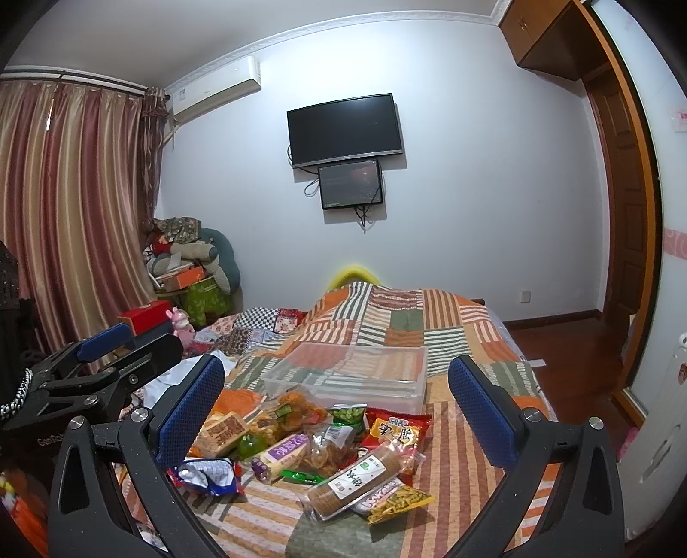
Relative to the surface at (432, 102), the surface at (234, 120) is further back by 0.31 metres.
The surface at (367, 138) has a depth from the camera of 1.49 metres.
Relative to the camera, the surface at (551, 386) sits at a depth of 0.99 metres.
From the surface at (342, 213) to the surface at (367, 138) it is 0.53 metres.
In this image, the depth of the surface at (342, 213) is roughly 1.72 metres.
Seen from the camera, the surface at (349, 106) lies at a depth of 1.44 metres.
